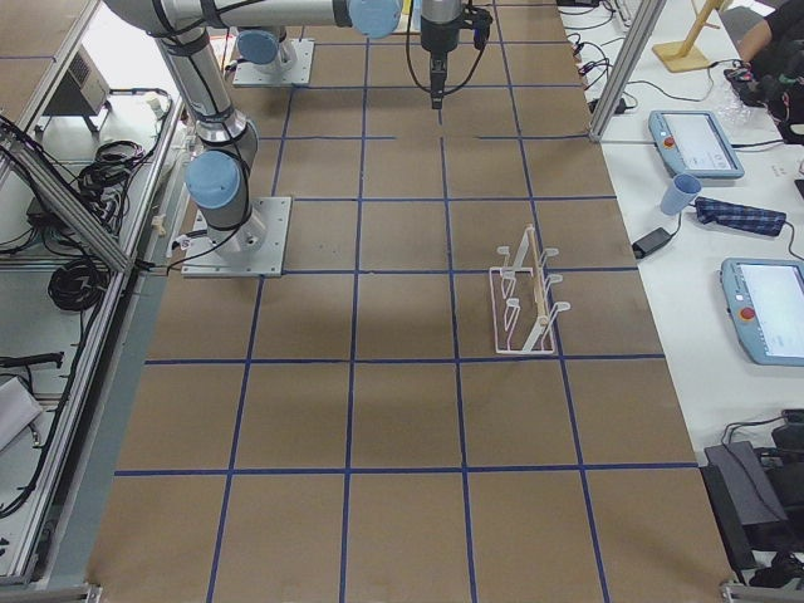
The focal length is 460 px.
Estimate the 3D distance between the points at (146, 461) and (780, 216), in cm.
172.3
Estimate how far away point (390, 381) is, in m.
1.039
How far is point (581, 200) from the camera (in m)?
1.293
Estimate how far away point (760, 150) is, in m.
1.492
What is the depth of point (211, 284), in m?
1.161
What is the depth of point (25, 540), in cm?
147.3
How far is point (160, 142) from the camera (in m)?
2.323
